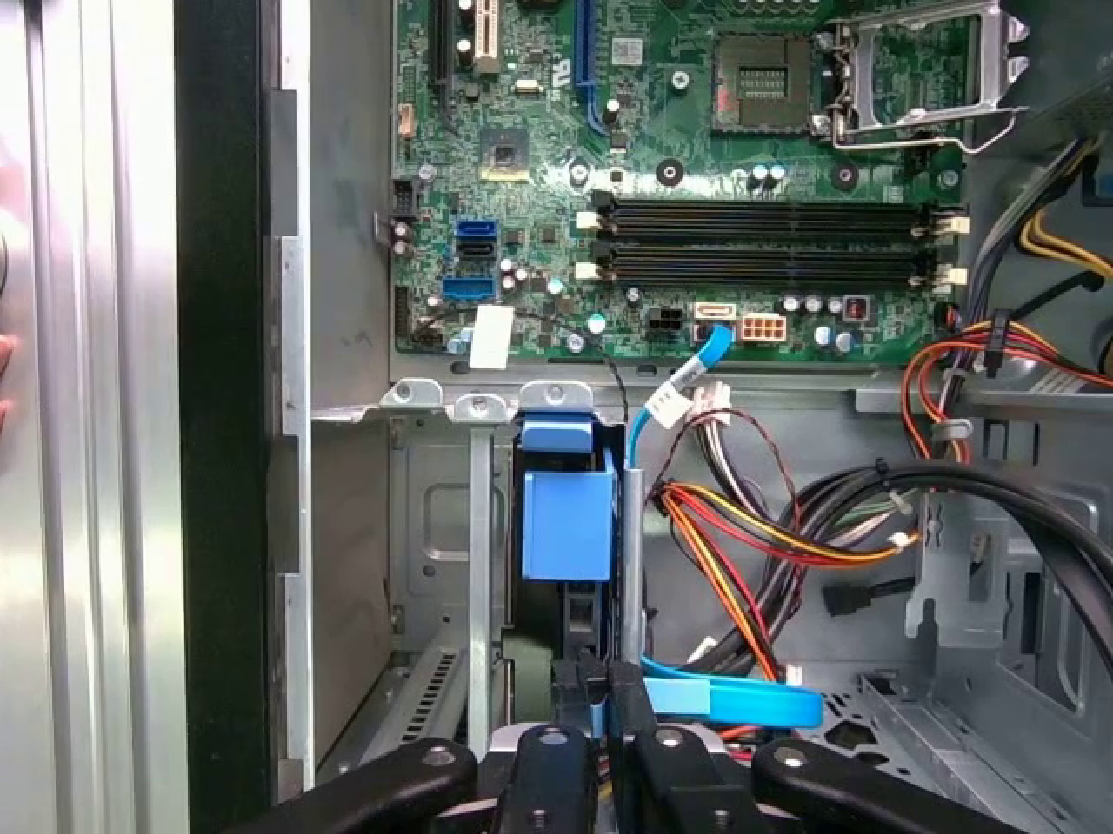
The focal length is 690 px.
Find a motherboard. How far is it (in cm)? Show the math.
Pixel: (619, 169)
Endpoints: (393, 182), (962, 182)
Apparent span = 962 - 393 = 569 px
Real span ≈ 24.4 cm
Depth = focal length * real span / apparent span = 690 * 24.4 / 569 = 29.6 cm
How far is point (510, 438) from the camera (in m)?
0.18
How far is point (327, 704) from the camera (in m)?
0.23
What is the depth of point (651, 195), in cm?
29.8
